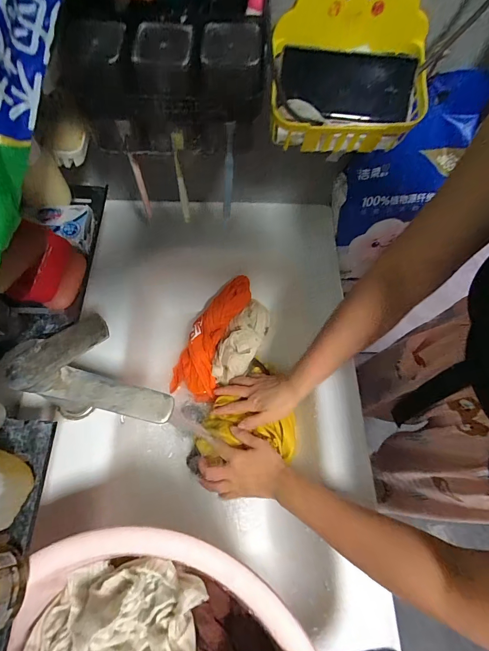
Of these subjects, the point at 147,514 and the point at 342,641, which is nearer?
the point at 342,641

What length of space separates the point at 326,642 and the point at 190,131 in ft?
2.120

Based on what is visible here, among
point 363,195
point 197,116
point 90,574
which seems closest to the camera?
point 90,574

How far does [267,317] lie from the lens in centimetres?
69.5

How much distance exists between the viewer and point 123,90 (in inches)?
14.21

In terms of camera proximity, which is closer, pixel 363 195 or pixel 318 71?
pixel 318 71

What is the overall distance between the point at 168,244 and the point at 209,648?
0.611m

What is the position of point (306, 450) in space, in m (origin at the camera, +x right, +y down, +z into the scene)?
(0.092, 0.191, 0.514)

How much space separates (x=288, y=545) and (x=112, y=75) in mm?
648

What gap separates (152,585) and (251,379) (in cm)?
33.7

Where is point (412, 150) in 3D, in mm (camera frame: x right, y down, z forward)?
(263, -277, 551)

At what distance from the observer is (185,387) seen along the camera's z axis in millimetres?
638

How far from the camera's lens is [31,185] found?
15.78 inches

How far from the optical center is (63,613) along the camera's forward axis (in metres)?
0.332

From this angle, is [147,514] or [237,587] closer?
[237,587]

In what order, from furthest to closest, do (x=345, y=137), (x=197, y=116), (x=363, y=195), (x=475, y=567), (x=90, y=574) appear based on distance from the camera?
(x=363, y=195) > (x=345, y=137) > (x=197, y=116) > (x=90, y=574) > (x=475, y=567)

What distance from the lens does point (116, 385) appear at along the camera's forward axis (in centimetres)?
38.7

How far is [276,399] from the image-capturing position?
527 millimetres

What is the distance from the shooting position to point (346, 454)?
0.505m

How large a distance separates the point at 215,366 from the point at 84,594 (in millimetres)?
375

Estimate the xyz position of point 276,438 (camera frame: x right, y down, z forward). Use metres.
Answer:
(0.050, 0.184, 0.544)

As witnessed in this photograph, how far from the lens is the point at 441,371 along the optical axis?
19.16 inches

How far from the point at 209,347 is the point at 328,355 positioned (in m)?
0.244
